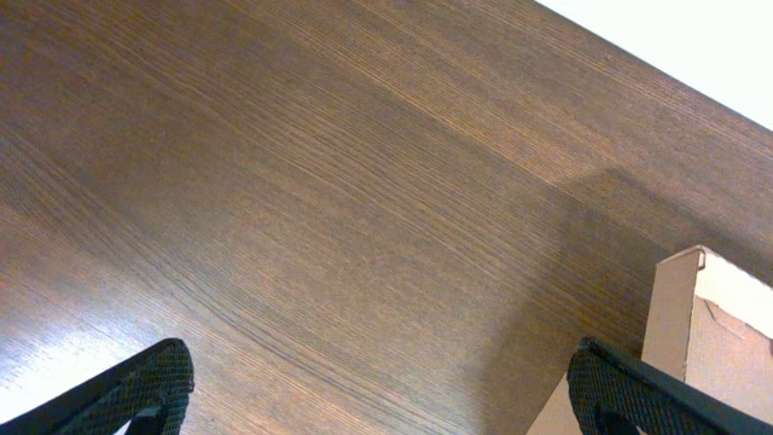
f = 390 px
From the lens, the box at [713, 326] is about 32cm away.
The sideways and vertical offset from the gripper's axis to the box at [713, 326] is 27cm to the right and 15cm down.
